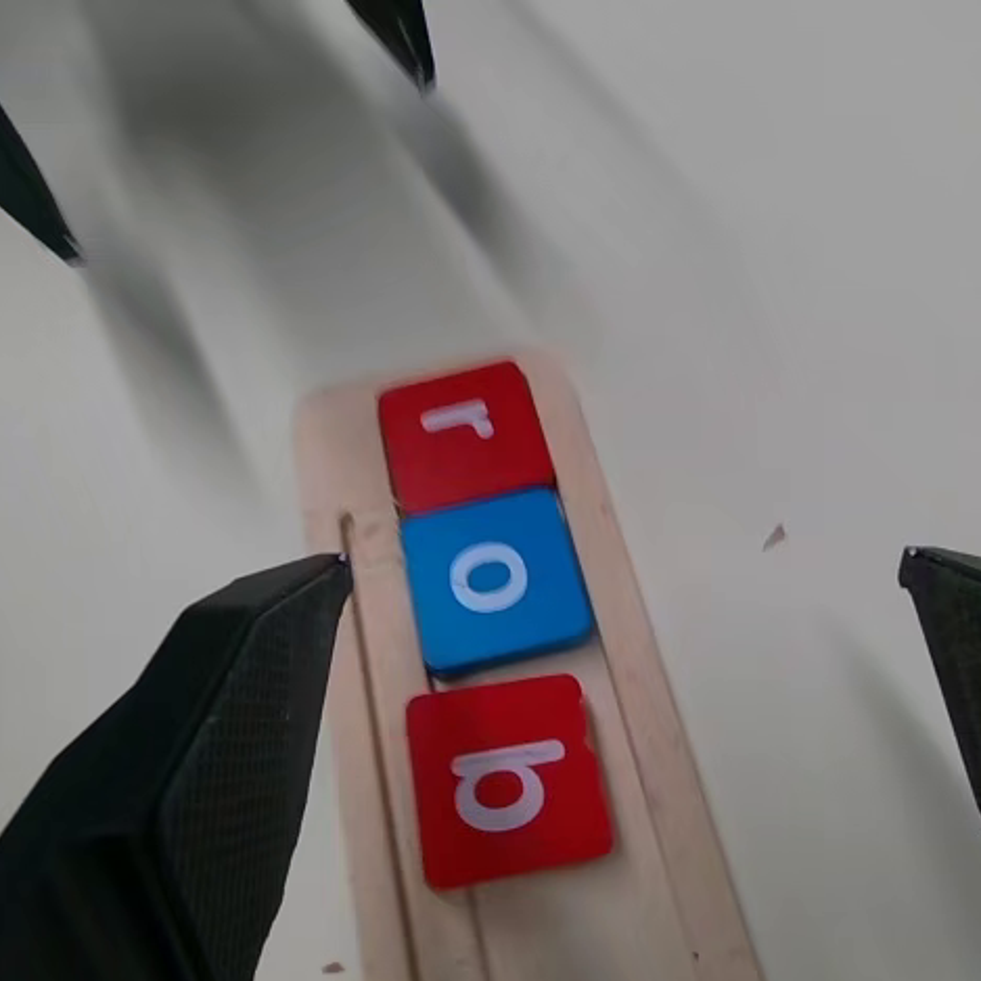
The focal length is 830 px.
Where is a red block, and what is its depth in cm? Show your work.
Pixel: (507, 783)
Edge pixels: (485, 686), (522, 871)
Size in the image = √((522 − 485)² + (871 − 686)²) = 189 px
Real size ≈ 3.0 cm
Distance = focal length × real size ÷ size in the image = 830 × 3.0 ÷ 189 = 13.2 cm
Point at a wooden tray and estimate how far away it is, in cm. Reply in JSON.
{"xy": [643, 925], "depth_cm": 13.3}
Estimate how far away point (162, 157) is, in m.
0.212
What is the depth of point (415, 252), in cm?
19.7
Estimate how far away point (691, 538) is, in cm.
16.6
